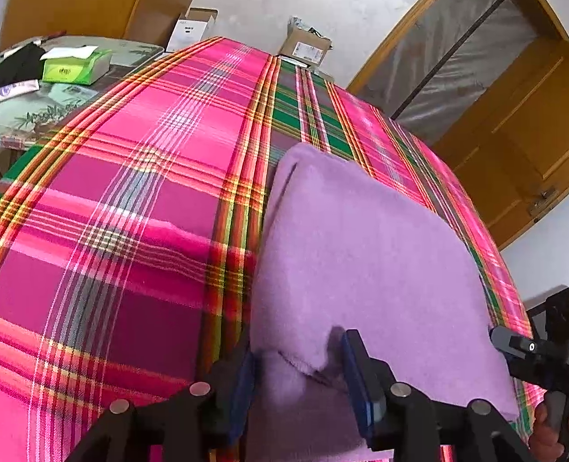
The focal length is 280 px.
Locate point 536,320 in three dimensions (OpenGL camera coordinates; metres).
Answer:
(1.078, -0.344, -0.761)

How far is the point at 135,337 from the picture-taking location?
99 mm

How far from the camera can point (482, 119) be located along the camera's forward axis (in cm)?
131.8

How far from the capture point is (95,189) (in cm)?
13.4

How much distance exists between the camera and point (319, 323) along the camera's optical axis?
0.395ft

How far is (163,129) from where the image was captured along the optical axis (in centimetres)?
19.7

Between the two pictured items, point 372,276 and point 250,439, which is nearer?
point 250,439

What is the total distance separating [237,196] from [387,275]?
111 mm

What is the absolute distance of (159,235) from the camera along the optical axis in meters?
0.14

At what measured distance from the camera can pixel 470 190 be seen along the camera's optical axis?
4.099 ft

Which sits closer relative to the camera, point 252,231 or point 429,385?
point 429,385

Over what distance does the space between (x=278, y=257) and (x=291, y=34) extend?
50.25 inches

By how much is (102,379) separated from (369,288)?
0.457ft

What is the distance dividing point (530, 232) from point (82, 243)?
1568 mm

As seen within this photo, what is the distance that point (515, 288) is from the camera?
1.376 feet

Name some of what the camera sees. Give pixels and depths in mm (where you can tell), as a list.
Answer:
- soft purple cloth [363, 264]: 153 mm
- table [13, 116]
- brown door [542, 129]

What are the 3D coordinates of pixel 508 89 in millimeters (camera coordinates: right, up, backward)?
(1374, 973, -1138)

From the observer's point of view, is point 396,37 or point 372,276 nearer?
point 372,276
